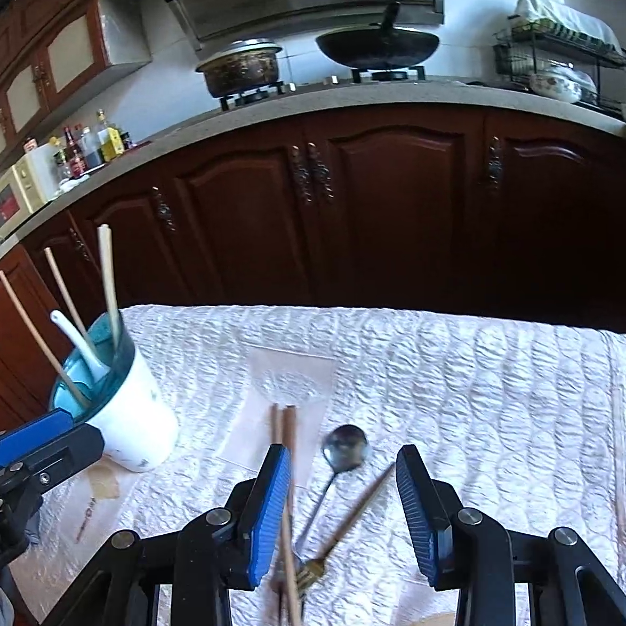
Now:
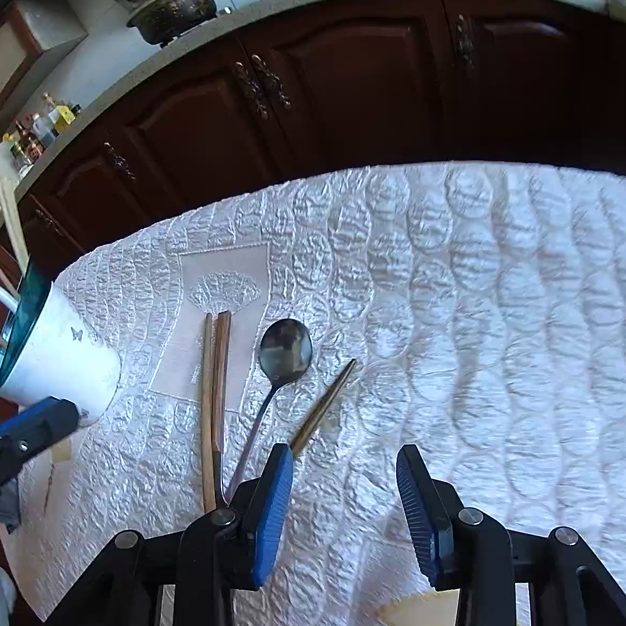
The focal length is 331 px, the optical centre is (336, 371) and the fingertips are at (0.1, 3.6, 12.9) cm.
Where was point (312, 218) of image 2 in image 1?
[374, 348]
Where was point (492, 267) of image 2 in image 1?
[497, 404]
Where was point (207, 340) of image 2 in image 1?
[276, 427]
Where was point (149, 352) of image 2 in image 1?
[214, 423]
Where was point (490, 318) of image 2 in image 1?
[491, 440]
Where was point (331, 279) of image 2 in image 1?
[383, 398]
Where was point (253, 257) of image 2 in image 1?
[320, 366]
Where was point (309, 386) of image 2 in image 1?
[363, 475]
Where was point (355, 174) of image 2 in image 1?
[410, 318]
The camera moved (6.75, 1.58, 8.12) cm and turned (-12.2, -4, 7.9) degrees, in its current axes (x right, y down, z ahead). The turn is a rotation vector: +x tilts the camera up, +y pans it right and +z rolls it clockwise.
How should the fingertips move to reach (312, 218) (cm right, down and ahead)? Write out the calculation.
Match in image 1: (374, 348)
Lens distortion: small
Corrected for the turn = (374, 348) rotated by (12.2, 4, -7.9) degrees = (391, 268)
Disparity in x = 391 - 312 = 79 px
Pixels from centre = 391 - 336 = 55 px
Depth = (focal length × move right - pixels from centre × move ahead) / disparity = (331 × 6.75 - 55 × 8.12) / 79 = (2234.25 - 446.6) / 79 = 1787.65 / 79 = 22.6 cm
Right of the camera ≈ -1.8 cm
Down from the camera ≈ -11.4 cm
Offset = (right, down, depth) - fingertips = (-1.8, -11.4, 22.6) - (0.1, 3.6, 12.9) = (-1.9, -15.0, 9.7) cm
If I closed now, would that point be between the fingertips? no
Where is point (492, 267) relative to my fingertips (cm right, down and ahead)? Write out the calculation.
Match in image 1: (497, 404)
Lens distortion: too large to triangulate
Depth ≈ 18.2 cm
Right of the camera ≈ 9.7 cm
Down from the camera ≈ -6.5 cm
Offset = (right, down, depth) - fingertips = (9.7, -6.5, 18.2) - (0.1, 3.6, 12.9) = (9.6, -10.1, 5.3) cm
If I closed now, would that point be between the fingertips? no
